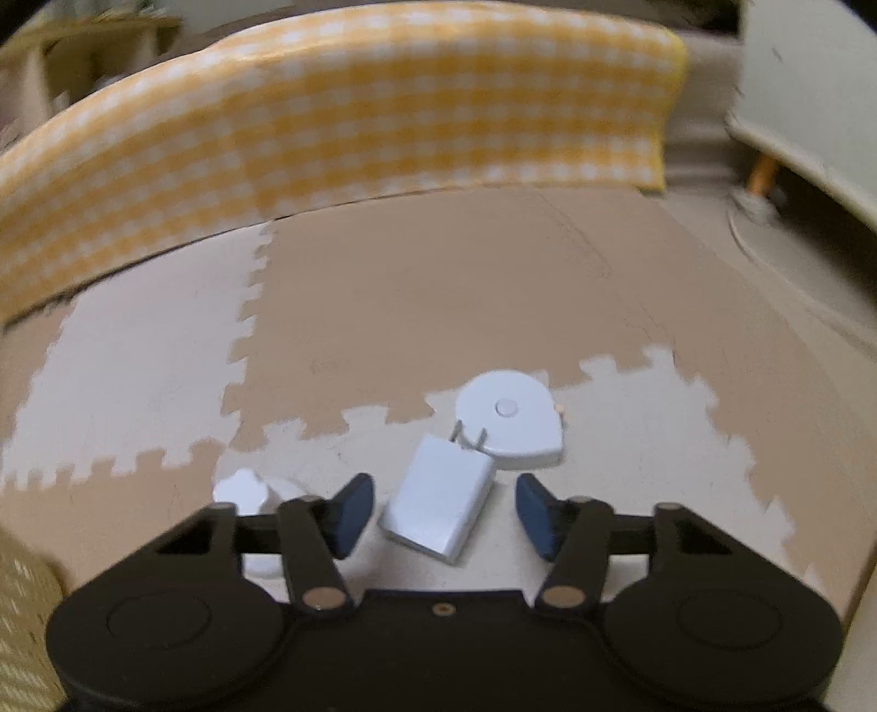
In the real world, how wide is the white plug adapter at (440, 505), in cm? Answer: approx. 3.5 centimetres
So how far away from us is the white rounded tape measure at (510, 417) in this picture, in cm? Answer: approx. 19.5 centimetres
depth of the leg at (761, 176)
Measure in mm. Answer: approx. 400 millimetres
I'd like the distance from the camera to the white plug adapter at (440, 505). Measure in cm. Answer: approx. 15.9 centimetres
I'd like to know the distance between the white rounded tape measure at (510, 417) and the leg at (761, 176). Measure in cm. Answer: approx. 56.1 centimetres
